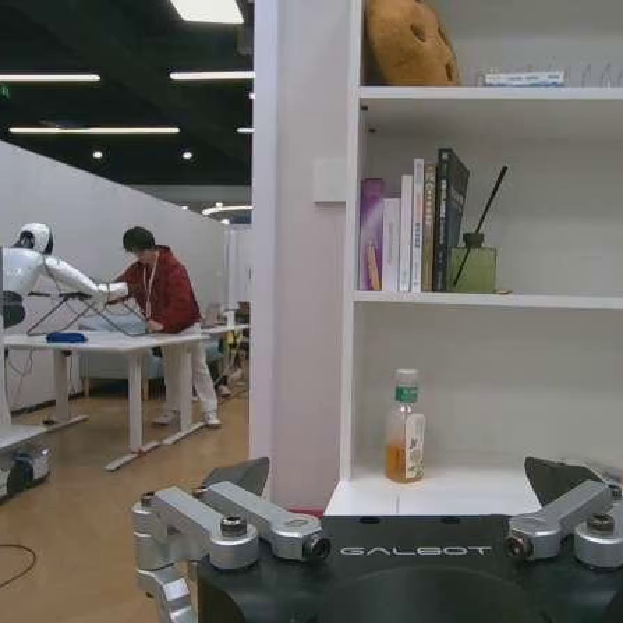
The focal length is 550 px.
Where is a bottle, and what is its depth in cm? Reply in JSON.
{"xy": [403, 449], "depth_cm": 98.4}
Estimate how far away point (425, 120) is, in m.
1.031
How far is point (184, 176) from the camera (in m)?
6.218
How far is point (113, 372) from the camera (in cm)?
513.9
